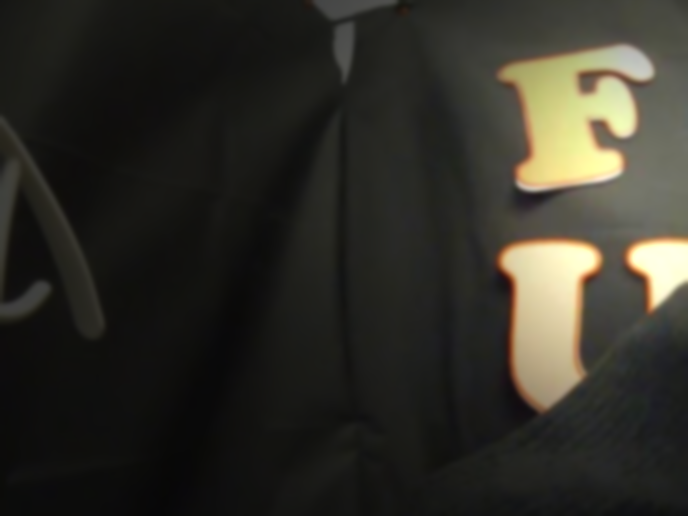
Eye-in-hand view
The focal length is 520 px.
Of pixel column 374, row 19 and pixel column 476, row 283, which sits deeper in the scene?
pixel column 374, row 19
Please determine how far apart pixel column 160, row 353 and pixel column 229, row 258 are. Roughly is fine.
20 centimeters
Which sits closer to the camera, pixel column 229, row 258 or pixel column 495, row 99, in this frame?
pixel column 229, row 258
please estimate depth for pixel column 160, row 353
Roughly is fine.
59 centimeters
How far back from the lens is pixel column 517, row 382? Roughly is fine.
72 centimeters
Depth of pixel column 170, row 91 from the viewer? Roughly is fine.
67 centimeters
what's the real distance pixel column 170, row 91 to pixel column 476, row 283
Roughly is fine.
59 centimeters
